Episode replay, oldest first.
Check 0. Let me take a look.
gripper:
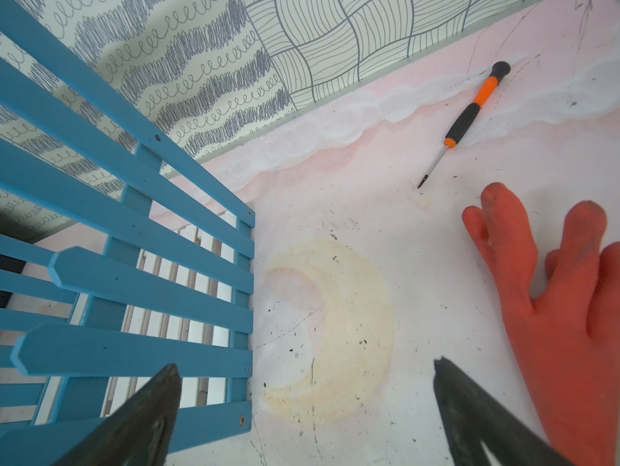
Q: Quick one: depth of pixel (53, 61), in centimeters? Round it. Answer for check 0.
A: About 15 centimetres.
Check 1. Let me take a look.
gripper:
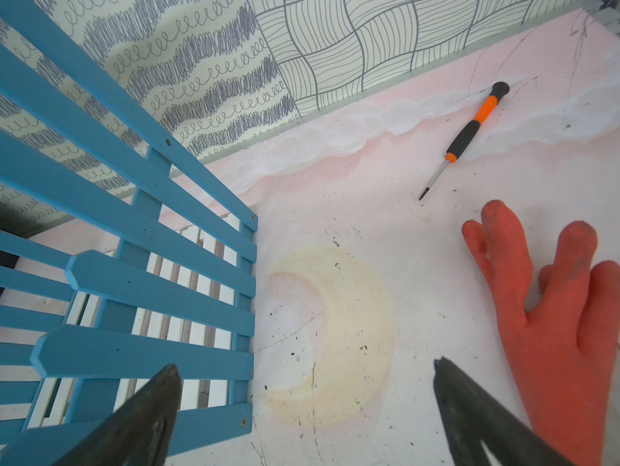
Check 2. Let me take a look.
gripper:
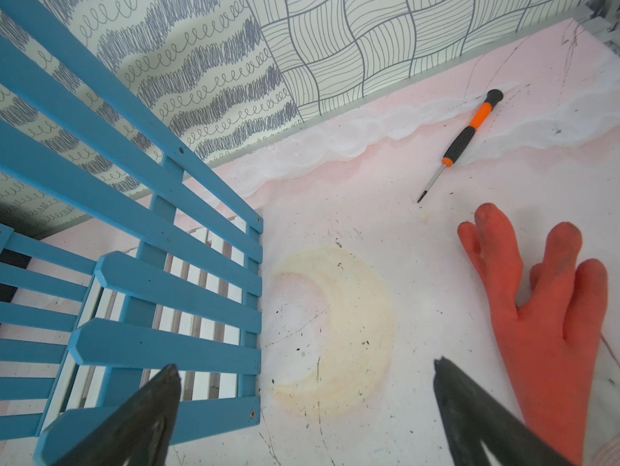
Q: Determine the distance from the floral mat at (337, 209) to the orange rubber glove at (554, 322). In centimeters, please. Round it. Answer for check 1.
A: About 19 centimetres.
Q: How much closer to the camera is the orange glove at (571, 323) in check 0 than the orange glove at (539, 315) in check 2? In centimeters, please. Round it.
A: 3 centimetres.
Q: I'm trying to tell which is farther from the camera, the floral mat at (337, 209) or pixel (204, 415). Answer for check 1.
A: The floral mat at (337, 209).
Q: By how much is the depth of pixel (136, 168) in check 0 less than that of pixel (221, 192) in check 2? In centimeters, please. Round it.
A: 9 centimetres.
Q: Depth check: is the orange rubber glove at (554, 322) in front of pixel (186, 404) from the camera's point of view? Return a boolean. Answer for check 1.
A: True
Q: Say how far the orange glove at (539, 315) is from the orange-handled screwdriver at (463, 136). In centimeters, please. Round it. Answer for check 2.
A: About 17 centimetres.
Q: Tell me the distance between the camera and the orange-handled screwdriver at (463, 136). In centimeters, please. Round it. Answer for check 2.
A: About 27 centimetres.
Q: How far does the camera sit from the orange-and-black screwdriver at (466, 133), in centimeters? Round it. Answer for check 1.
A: About 26 centimetres.
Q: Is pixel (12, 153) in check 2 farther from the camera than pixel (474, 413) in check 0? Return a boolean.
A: True
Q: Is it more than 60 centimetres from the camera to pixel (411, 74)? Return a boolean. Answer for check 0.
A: False
